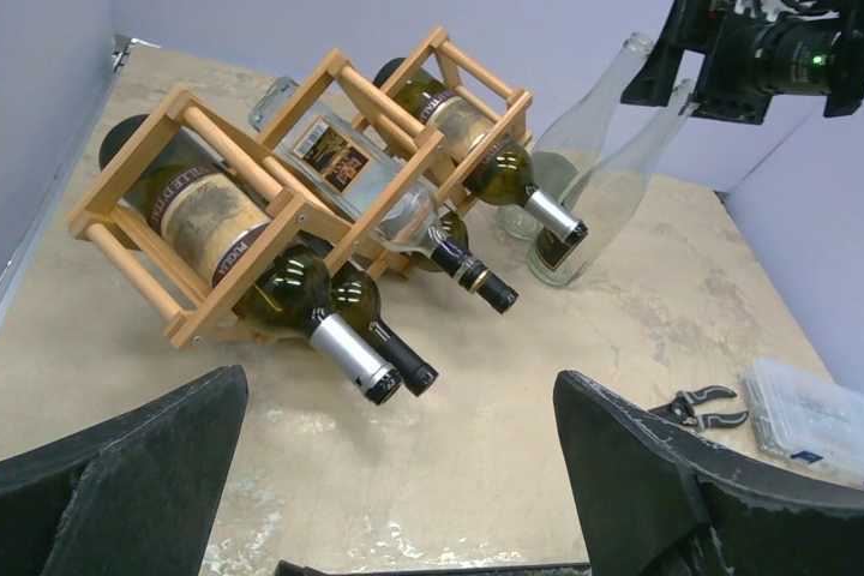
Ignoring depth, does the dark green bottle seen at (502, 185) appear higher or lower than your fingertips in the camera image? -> Higher.
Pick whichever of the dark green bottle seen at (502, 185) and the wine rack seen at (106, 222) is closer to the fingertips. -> The wine rack.
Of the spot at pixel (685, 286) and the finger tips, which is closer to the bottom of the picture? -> The finger tips.
